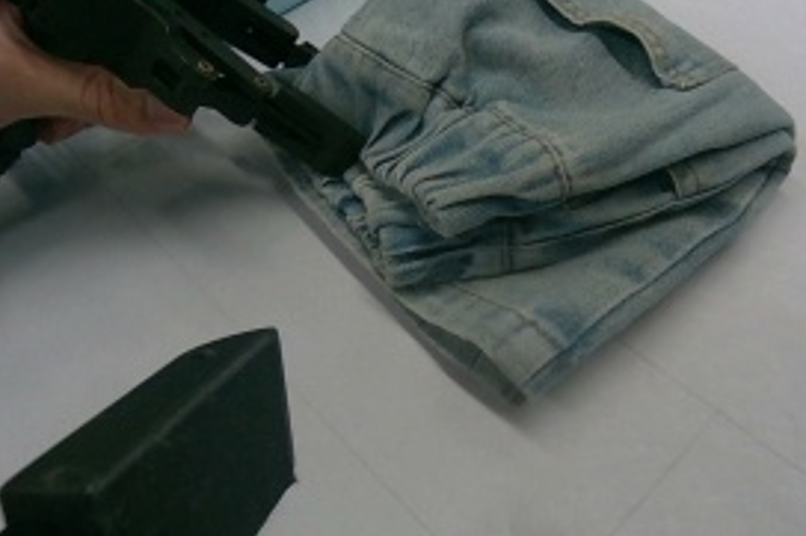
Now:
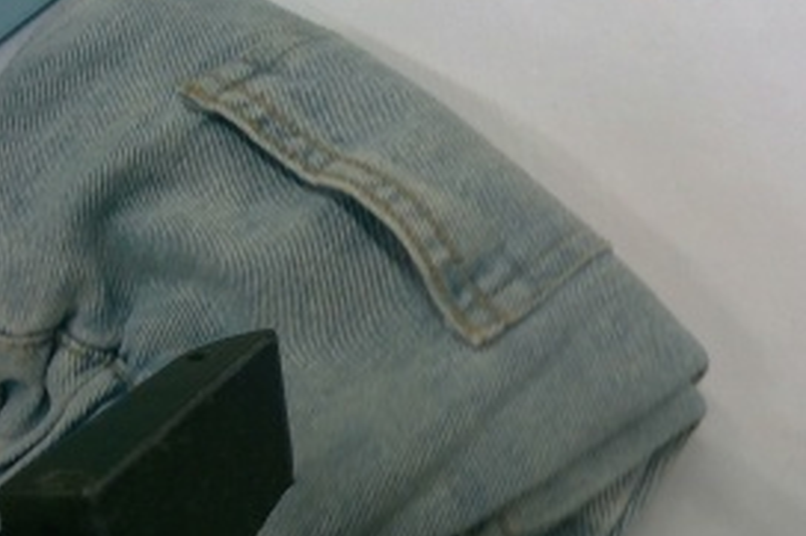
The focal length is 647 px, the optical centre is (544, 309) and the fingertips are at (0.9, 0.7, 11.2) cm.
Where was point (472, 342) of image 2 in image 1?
[680, 86]
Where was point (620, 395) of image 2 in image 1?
[757, 115]
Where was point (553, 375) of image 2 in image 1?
[724, 103]
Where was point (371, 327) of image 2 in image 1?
[612, 94]
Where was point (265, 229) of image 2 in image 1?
[554, 44]
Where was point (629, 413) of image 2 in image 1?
[762, 124]
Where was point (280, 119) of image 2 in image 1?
out of view
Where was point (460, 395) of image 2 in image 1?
[675, 109]
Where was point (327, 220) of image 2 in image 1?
[588, 42]
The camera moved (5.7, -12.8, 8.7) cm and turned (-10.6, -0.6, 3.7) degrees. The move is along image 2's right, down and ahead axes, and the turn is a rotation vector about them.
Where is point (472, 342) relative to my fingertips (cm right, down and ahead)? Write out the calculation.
In image 1: (680, 86)
Lens distortion: small
Without the rotation = (680, 86) rotated by (10.6, 0.6, -3.7) degrees = (679, -69)
Disparity in y = -69 - 342 = -411 px
Pixels from centre = -69 - 309 = -378 px
Depth = (focal length × move down - pixels from centre × move ahead) / disparity = (647 × (-12.8) - (-378) × 8.7) / (-411) = (-8281.6 - (-3288.6)) / (-411) = -4993 / (-411) = 12.1 cm
Right of the camera = (x - centre x) × depth / focal length = (472 - 544) × 12.1 / 647 = -1.3 cm
Down from the camera = (y - centre y) × depth / focal length = (342 - 309) × 12.1 / 647 = 0.6 cm
From the fingertips = (right, down, depth) - fingertips = (-1.3, 0.6, 12.1) - (0.9, 0.7, 11.2) = (-2.2, -0.1, 0.9) cm
Would the fingertips close on that exact spot? maybe
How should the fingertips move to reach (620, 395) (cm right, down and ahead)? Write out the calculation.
In image 1: (757, 115)
Lens distortion: small
Without the rotation = (757, 115) rotated by (10.6, 0.6, -3.7) degrees = (764, -41)
Disparity in y = -41 - 395 = -436 px
Pixels from centre = -41 - 309 = -350 px
Depth = (focal length × move down - pixels from centre × move ahead) / disparity = (647 × (-12.8) - (-350) × 8.7) / (-436) = (-8281.6 - (-3045)) / (-436) = -5236.6 / (-436) = 12.0 cm
Right of the camera = (x - centre x) × depth / focal length = (620 - 544) × 12.0 / 647 = 1.4 cm
Down from the camera = (y - centre y) × depth / focal length = (395 - 309) × 12.0 / 647 = 1.6 cm
From the fingertips = (right, down, depth) - fingertips = (1.4, 1.6, 12.0) - (0.9, 0.7, 11.2) = (0.5, 0.9, 0.8) cm
Would the fingertips close on that exact spot? maybe
